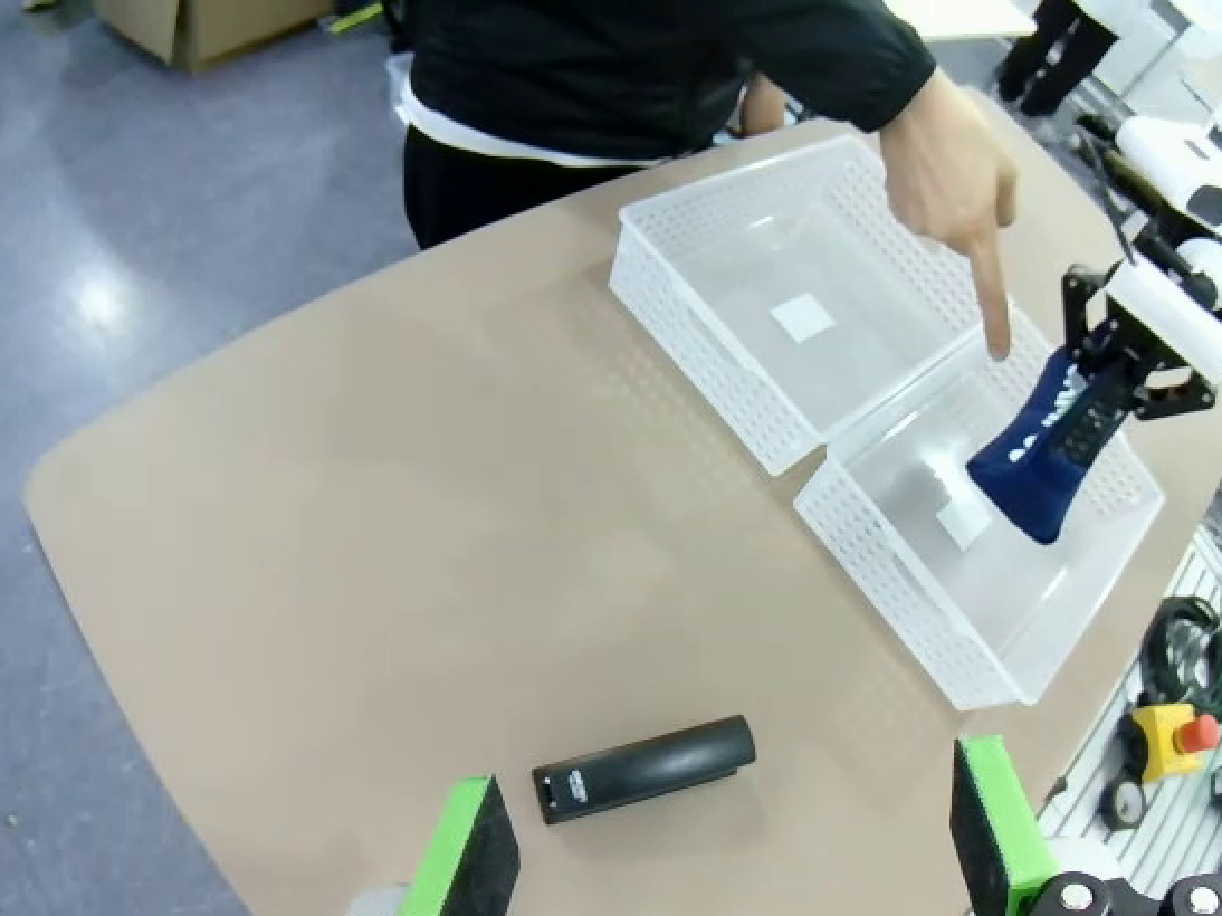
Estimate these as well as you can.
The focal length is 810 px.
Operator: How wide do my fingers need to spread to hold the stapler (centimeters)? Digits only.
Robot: 3.1
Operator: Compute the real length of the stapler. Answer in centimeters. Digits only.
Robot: 12.0
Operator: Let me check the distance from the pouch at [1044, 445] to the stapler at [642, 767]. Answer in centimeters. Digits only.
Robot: 30.2
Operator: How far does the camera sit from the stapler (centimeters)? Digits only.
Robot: 41.6
